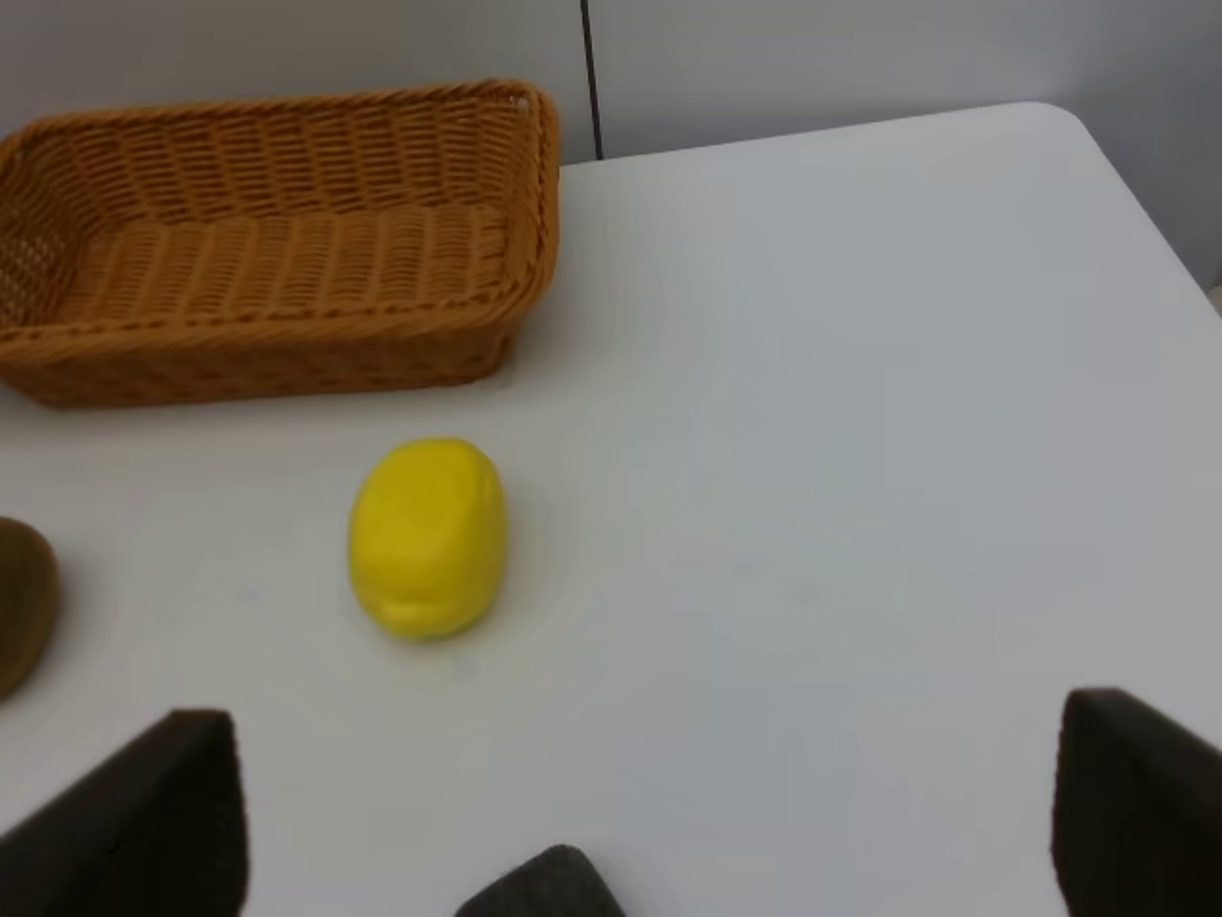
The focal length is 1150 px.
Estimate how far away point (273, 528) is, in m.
0.502
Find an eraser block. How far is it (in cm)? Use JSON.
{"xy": [545, 885], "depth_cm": 36.9}
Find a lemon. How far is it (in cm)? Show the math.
Position in the image: (430, 537)
Opposite edges: (427, 438), (427, 639)
Apparent size = 639 - 438 = 201 px
Physical size ~ 7.9 cm
Distance from the camera = focal length * physical size / apparent size = 1150 * 7.9 / 201 = 45.2 cm
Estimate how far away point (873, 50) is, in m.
0.661
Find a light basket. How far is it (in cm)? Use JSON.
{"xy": [289, 352], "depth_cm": 51.5}
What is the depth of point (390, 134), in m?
0.627
